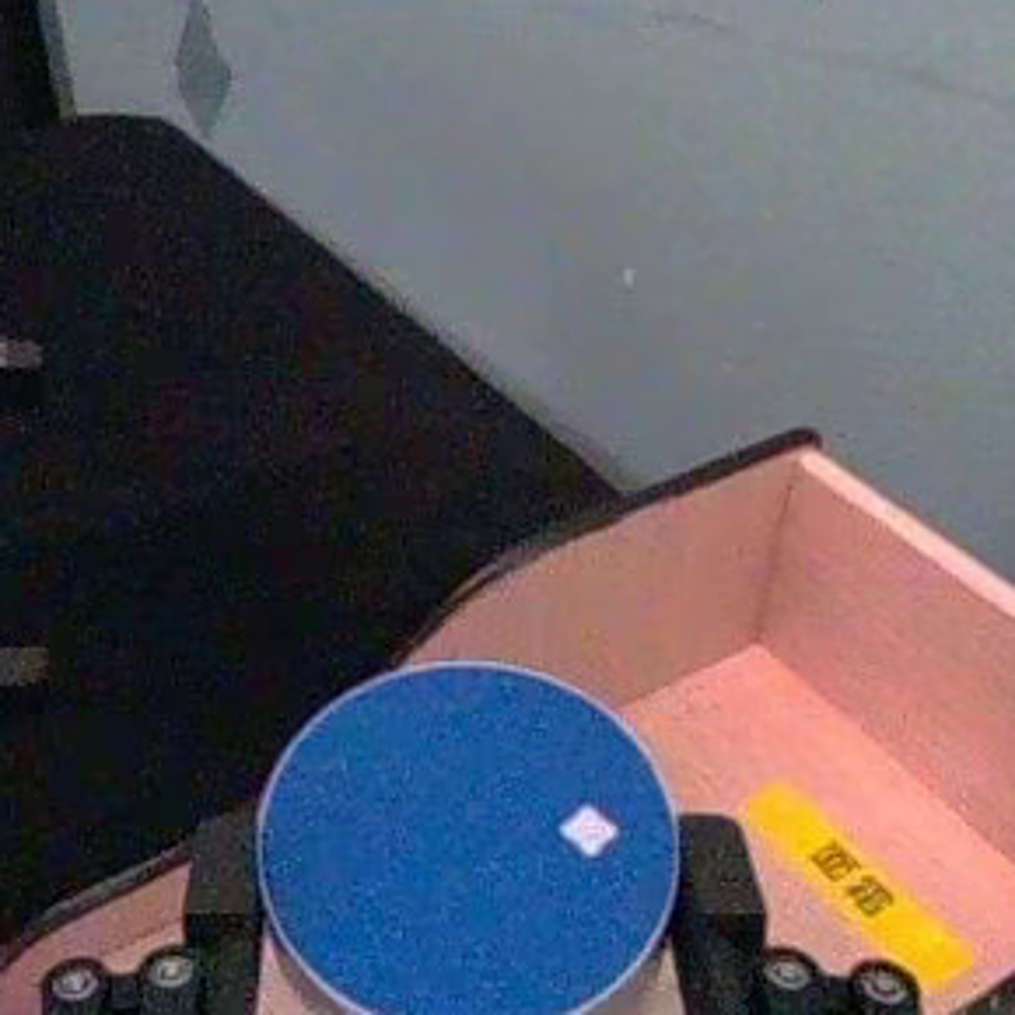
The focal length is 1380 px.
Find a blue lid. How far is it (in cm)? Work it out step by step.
Location: (456, 848)
Edges: (257, 854), (677, 854)
Apparent size = 677 − 257 = 420 px
Real size ≈ 4.7 cm
Distance = focal length × real size / apparent size = 1380 × 4.7 / 420 = 15.4 cm
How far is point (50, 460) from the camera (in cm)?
51.1
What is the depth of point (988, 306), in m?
0.345
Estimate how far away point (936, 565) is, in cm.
25.9
